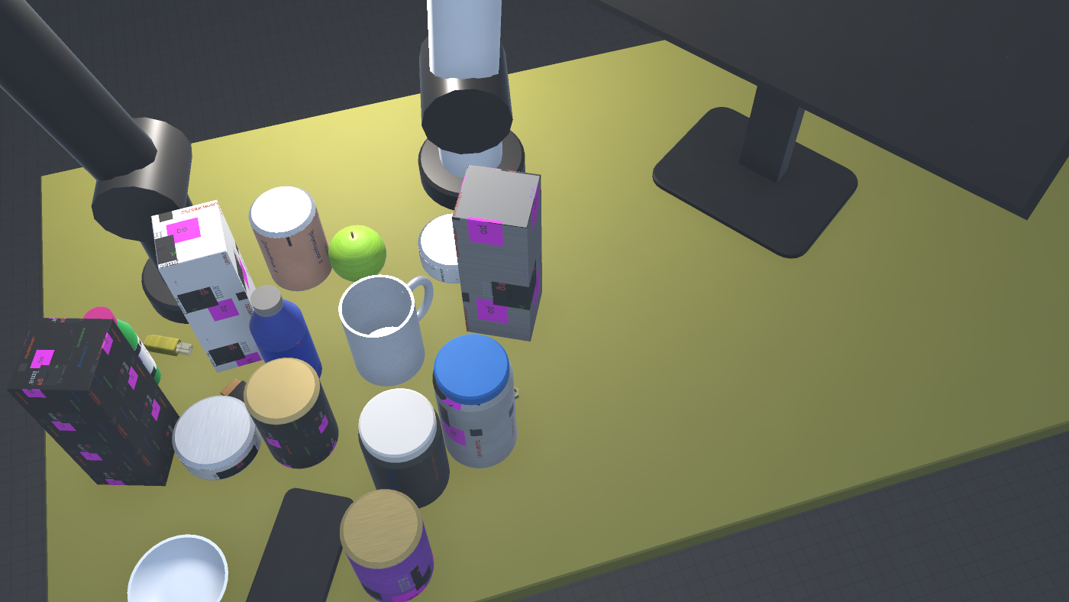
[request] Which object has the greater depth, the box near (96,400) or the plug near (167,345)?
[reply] plug
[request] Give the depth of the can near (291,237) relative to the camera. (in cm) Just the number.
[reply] 105.0
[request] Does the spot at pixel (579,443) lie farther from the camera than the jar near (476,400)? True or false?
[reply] true
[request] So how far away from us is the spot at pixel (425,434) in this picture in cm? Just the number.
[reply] 89.0
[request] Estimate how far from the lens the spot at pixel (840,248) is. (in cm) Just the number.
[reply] 116.0
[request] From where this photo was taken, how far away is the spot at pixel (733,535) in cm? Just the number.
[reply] 175.8
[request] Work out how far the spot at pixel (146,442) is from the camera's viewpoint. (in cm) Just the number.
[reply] 94.9
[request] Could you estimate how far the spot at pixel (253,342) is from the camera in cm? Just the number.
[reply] 105.0
